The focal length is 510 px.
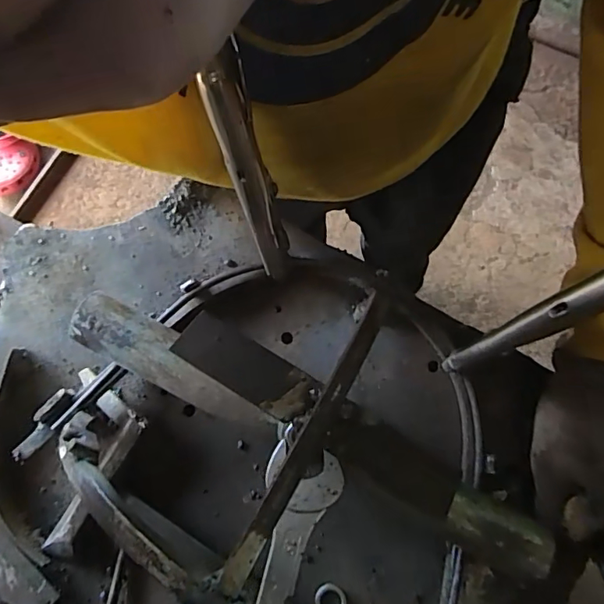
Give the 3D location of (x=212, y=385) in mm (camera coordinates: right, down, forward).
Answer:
(-49, 45, 279)

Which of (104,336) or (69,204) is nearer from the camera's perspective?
(104,336)

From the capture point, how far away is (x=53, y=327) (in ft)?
1.122

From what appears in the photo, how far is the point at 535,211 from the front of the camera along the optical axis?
50.12 inches

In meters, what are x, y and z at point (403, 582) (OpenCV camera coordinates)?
(0.061, 0.169, 0.314)

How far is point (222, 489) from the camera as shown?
0.325 meters

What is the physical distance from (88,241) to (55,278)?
3.4cm

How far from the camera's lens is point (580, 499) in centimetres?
29.2

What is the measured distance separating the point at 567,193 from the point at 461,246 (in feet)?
1.031

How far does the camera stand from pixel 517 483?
322 millimetres

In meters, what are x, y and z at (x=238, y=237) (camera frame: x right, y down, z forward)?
(-0.044, -0.045, 0.350)

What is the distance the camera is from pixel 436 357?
0.335 m

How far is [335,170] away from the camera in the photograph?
31.9 cm

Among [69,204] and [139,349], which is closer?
[139,349]

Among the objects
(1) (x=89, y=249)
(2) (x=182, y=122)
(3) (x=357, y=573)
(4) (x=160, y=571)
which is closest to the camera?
(4) (x=160, y=571)

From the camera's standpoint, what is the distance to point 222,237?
35.1cm

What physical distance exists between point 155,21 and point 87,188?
1.235m

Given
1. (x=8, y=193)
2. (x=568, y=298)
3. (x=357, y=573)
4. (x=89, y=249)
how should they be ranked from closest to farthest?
(x=568, y=298), (x=357, y=573), (x=89, y=249), (x=8, y=193)

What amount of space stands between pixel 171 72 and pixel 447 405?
0.852 ft

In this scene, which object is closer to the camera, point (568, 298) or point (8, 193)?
point (568, 298)

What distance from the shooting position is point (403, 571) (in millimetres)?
315

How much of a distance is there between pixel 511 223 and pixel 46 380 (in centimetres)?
117.2

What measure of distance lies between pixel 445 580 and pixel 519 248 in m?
1.077
